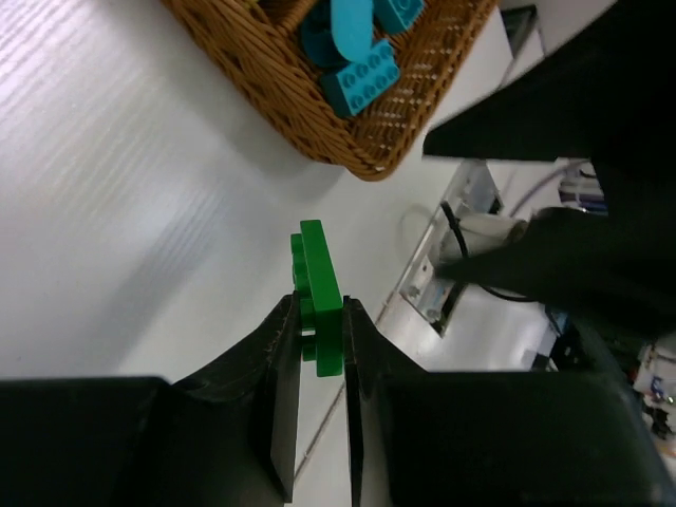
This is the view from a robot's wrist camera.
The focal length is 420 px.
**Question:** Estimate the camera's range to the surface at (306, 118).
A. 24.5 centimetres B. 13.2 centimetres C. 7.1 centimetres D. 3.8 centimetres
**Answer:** A. 24.5 centimetres

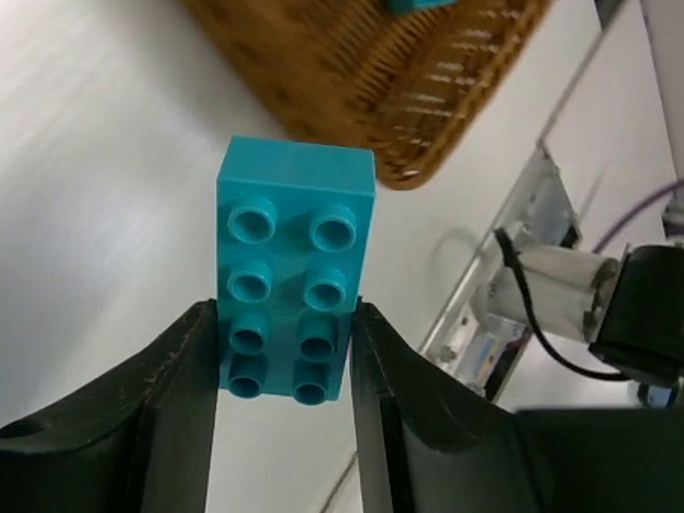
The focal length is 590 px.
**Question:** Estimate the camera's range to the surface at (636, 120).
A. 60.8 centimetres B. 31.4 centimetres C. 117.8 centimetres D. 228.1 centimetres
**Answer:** A. 60.8 centimetres

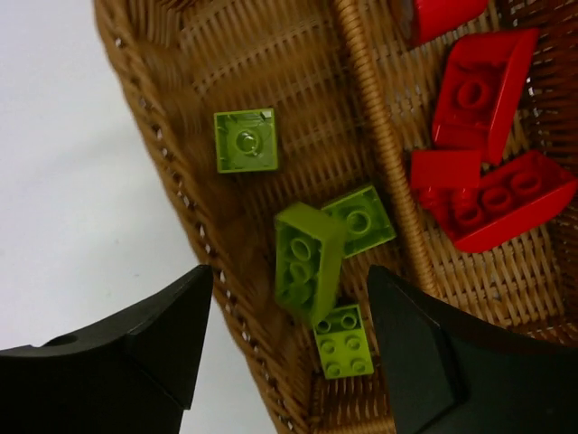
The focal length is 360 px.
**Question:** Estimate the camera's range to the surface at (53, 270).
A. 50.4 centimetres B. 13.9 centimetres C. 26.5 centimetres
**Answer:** C. 26.5 centimetres

